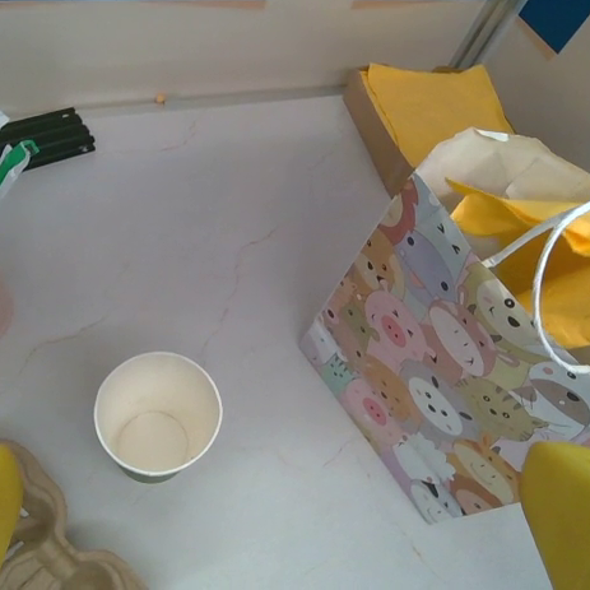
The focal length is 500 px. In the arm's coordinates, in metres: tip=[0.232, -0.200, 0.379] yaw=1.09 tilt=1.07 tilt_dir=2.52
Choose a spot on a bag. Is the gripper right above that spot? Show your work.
Bag: at (426, 385)
Where the gripper would land: (155, 586)
Offset right in the image ≈ 0.174 m
Offset up in the image ≈ 0.121 m
Image right, in the arm's axes = (cos(yaw), sin(yaw)) = (cos(1.09), sin(1.09)) = (0.462, 0.887)
Image up, in the arm's axes = (-sin(yaw), cos(yaw)) = (-0.887, 0.462)
Move = offset right * image right + offset up * image up = 0.174 * (0.462, 0.887) + 0.121 * (-0.887, 0.462) = (-0.027, 0.210) m
Goal = tip + move = (0.232, -0.200) + (-0.027, 0.210) = (0.205, 0.010) m
Length of the move = sqrt((-0.027)^2 + 0.210^2) = 0.212 m
Lined up (within 0.02 m)? 0.212 >= 0.02, so no
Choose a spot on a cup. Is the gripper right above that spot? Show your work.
Cup: at (159, 417)
Where the gripper would land: (155, 586)
Offset right in the image ≈ -0.011 m
Offset up in the image ≈ 0.131 m
Image right, in the arm's axes = (cos(yaw), sin(yaw)) = (cos(1.09), sin(1.09)) = (0.462, 0.887)
Image up, in the arm's axes = (-sin(yaw), cos(yaw)) = (-0.887, 0.462)
Move = offset right * image right + offset up * image up = -0.011 * (0.462, 0.887) + 0.131 * (-0.887, 0.462) = (-0.121, 0.051) m
Goal = tip + move = (0.232, -0.200) + (-0.121, 0.051) = (0.111, -0.149) m
Length of the move = sqrt((-0.121)^2 + 0.051^2) = 0.131 m
Lined up (within 0.02 m)? 0.131 >= 0.02, so no
